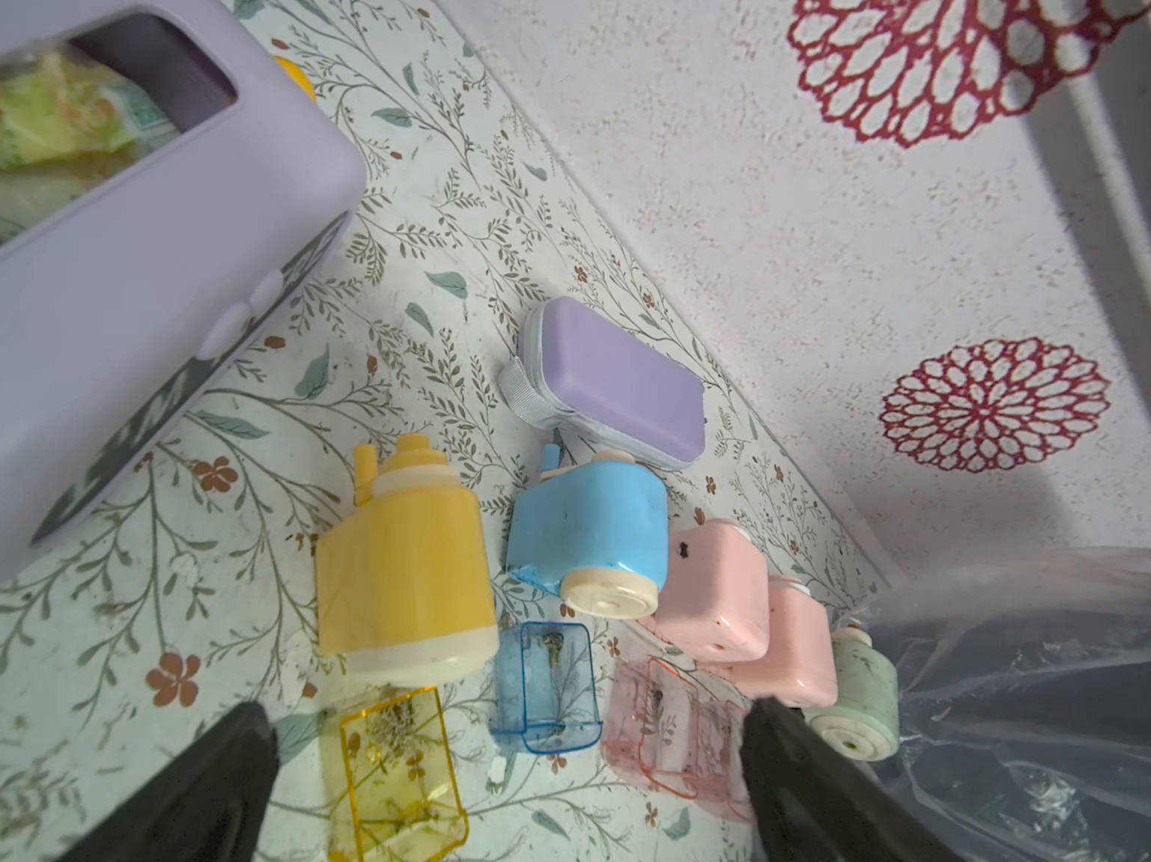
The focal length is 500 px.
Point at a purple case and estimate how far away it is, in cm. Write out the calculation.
Pixel: (588, 380)
Endpoints: (590, 438), (635, 336)
Size in pixels = sqrt((635 - 590)**2 + (438 - 336)**2) = 111 px
Real size ~ 7.1 cm
Distance = focal length * real size / size in pixels = 500 * 7.1 / 111 = 32.0 cm
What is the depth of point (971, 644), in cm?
37.7
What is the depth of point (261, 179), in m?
0.151
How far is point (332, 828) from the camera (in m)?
0.198
